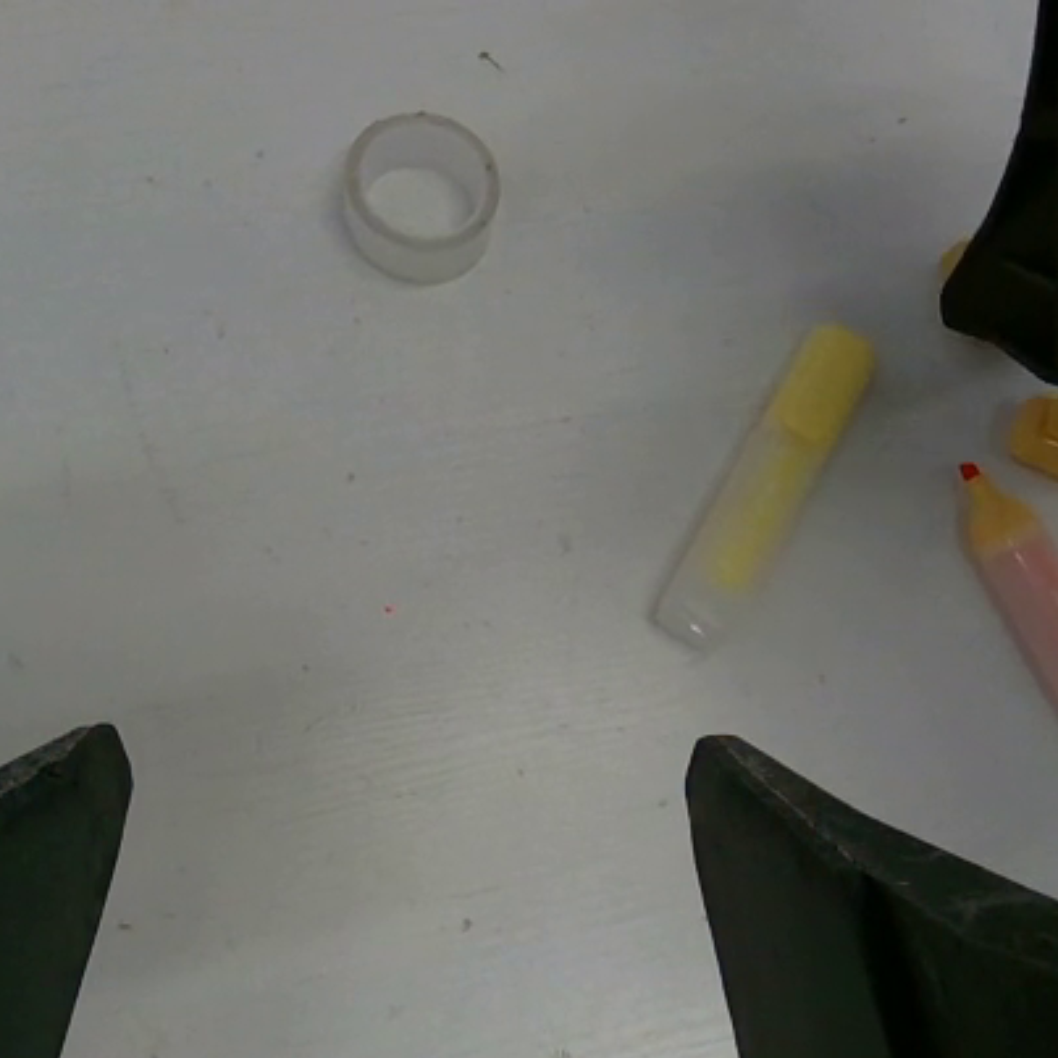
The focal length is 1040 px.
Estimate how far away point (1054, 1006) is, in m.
0.061
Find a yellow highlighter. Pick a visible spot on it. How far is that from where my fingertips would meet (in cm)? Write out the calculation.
Where the fingertips would meet: pixel (402, 755), depth ≈ 14.9 cm
Yellow highlighter: pixel (788, 444), depth ≈ 32.1 cm
Ahead = object depth − fingertip depth = 32.1 − 14.9 = 17.2 cm
Right of the fingertips ≈ 11.4 cm
Down from the fingertips ≈ -7.7 cm
Straight-line distance = √(ahead² + right² + down²) = √(17.2² + 11.4² + (-7.7)²) = 22.0 cm
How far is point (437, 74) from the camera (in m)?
0.356
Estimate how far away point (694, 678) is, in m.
0.314
